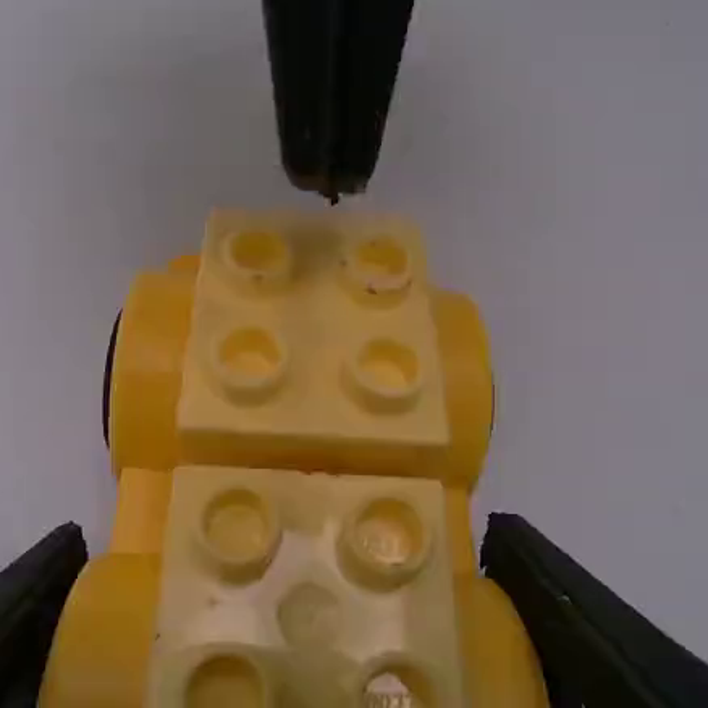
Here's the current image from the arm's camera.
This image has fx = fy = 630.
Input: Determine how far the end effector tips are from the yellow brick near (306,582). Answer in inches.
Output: The yellow brick near (306,582) is 1.2 inches away.
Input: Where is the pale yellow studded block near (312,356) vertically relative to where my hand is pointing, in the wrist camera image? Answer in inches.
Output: Looks like 1.4 inches up.
